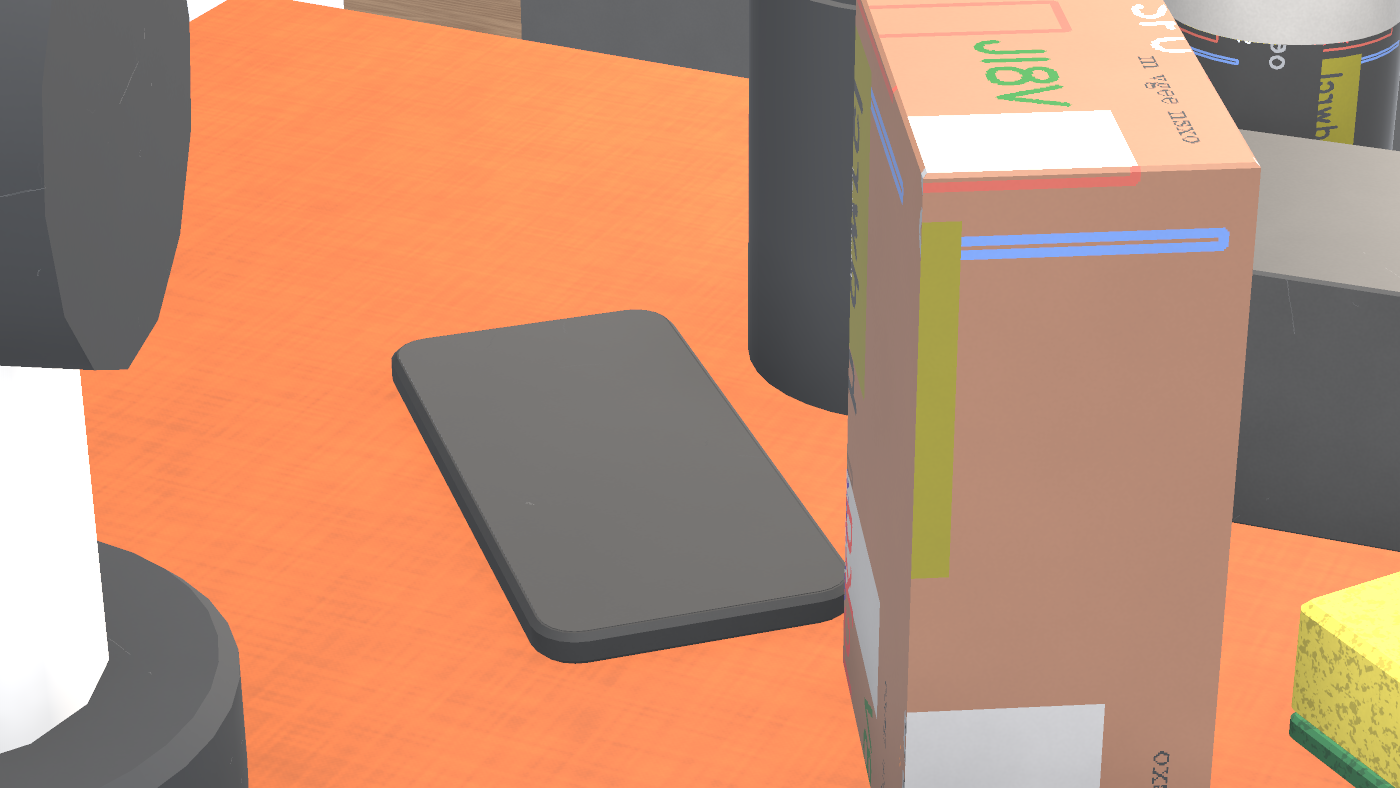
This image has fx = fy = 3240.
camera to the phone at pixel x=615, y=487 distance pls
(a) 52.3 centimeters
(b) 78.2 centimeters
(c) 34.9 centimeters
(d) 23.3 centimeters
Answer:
b
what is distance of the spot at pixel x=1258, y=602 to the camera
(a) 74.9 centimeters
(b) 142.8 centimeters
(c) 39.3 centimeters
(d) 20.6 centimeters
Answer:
a
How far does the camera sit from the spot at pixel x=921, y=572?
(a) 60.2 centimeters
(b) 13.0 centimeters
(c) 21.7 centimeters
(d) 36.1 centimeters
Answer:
a
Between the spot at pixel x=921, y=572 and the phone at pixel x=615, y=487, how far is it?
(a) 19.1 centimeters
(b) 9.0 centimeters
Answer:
a
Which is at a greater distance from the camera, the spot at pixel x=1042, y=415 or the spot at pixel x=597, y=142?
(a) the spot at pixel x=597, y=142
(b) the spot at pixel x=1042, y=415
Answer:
a
